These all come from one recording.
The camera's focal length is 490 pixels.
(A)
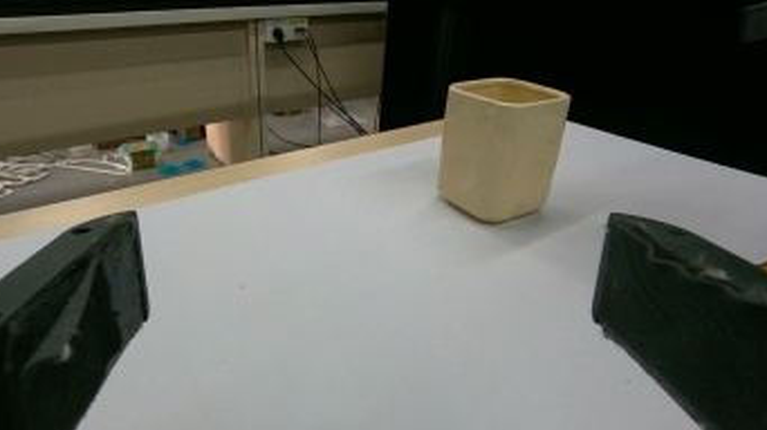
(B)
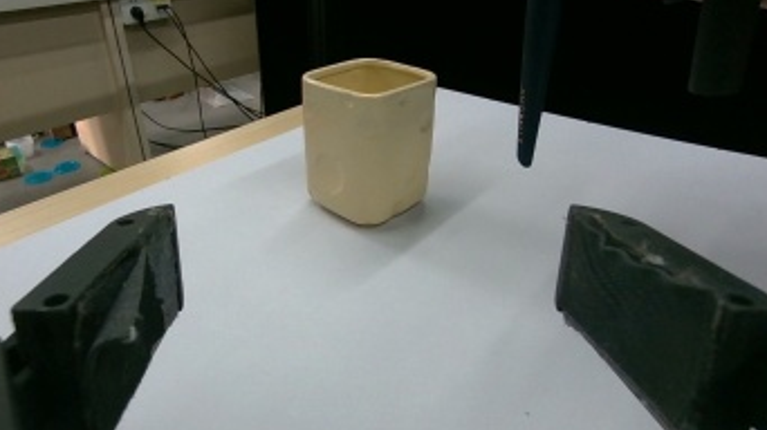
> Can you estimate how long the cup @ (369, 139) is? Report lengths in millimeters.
It's 138 mm long.
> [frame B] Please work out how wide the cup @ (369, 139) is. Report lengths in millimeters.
97 mm, roughly.
